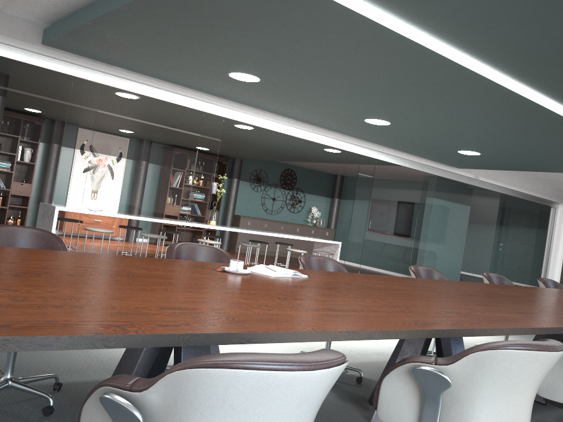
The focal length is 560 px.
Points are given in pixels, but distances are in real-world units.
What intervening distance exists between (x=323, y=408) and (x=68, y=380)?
135 cm

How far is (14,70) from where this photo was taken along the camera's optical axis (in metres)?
4.43

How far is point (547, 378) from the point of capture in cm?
244

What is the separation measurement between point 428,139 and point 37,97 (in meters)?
3.82

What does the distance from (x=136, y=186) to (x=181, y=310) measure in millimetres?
3743

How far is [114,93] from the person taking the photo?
4939 millimetres

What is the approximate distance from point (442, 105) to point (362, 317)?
2837 mm

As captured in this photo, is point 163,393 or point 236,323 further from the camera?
point 236,323

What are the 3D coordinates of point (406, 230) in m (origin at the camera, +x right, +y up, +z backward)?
(1.69, -0.27, -7.60)

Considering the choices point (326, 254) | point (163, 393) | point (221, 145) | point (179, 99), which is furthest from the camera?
point (221, 145)

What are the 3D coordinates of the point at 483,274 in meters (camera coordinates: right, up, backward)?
(1.89, -0.59, -5.29)

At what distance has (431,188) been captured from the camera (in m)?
7.85

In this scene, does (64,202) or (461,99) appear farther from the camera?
(64,202)

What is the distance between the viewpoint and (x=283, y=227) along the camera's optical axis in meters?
13.3

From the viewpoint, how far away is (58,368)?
309 centimetres

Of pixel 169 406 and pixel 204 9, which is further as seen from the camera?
pixel 204 9

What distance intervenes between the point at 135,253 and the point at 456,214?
196 inches

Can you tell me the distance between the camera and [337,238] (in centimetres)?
1463

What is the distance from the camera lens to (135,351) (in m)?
1.99

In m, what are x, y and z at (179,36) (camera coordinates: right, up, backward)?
(-0.65, 1.12, -3.60)

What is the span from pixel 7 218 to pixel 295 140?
162 inches

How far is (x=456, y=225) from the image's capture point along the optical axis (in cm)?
830

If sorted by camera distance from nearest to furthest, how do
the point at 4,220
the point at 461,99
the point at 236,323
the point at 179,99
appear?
the point at 236,323 < the point at 461,99 < the point at 4,220 < the point at 179,99
